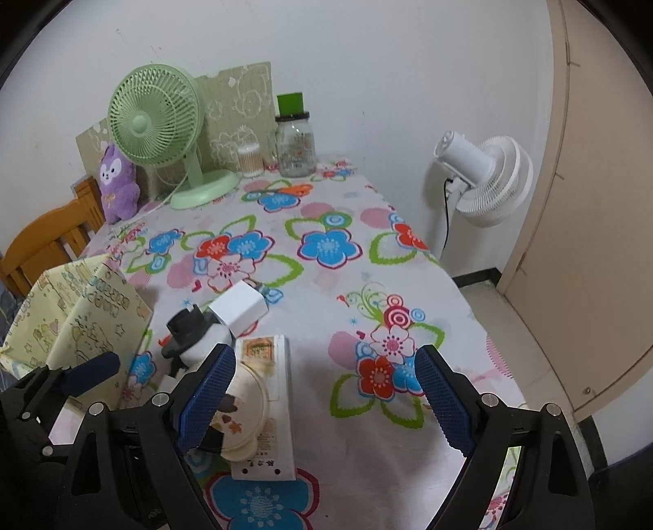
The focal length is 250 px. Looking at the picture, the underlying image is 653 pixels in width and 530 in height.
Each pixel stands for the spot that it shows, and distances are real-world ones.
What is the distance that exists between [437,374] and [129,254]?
0.488 metres

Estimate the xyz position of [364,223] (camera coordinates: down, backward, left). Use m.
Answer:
(-0.081, -0.358, -0.059)

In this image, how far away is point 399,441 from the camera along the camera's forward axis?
15.1 cm

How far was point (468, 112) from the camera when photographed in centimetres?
56.5

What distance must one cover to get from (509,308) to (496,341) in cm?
25.5

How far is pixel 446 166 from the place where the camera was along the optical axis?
0.557 m

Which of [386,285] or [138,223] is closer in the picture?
[386,285]

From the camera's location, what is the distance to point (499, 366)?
0.593 ft

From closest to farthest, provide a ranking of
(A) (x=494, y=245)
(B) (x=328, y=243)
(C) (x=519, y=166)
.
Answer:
(B) (x=328, y=243)
(C) (x=519, y=166)
(A) (x=494, y=245)

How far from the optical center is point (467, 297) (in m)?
1.150

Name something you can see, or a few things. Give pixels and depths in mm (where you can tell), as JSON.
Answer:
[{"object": "purple plush toy", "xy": [118, 184], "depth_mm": 428}, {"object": "green desk fan", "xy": [157, 118], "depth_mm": 287}, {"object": "orange label", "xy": [259, 349], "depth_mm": 196}, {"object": "flowered cloth", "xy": [327, 285], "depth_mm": 271}, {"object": "glass jar", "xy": [296, 147]}]

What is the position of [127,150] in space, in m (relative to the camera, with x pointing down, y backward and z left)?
(-0.250, -0.326, 0.383)

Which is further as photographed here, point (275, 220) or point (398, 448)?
point (275, 220)

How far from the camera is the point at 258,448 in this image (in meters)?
0.138

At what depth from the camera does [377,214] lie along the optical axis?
0.377 metres

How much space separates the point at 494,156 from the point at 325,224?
0.536 metres

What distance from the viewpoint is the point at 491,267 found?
3.693 ft

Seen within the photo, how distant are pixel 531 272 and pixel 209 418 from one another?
1322 mm
